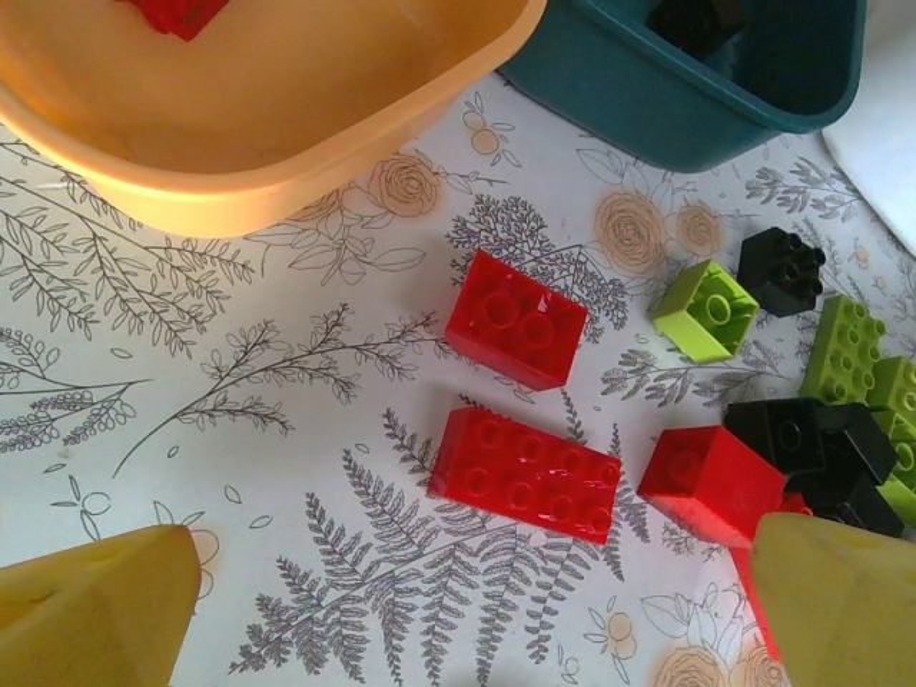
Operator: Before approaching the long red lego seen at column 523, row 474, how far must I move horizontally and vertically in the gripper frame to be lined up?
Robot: The in-plane displacement from the gripper axis to the long red lego seen at column 523, row 474 amounts to 1.8 centimetres right and 5.0 centimetres down.
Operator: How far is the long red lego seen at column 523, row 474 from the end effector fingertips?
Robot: The long red lego seen at column 523, row 474 is 9.7 centimetres away.
